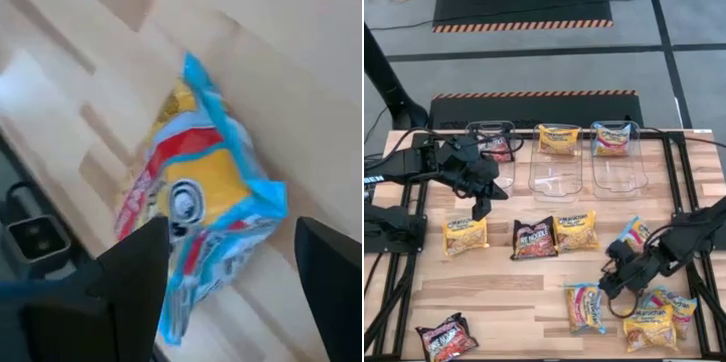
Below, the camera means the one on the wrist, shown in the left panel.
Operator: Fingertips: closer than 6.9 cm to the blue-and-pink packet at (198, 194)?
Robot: yes
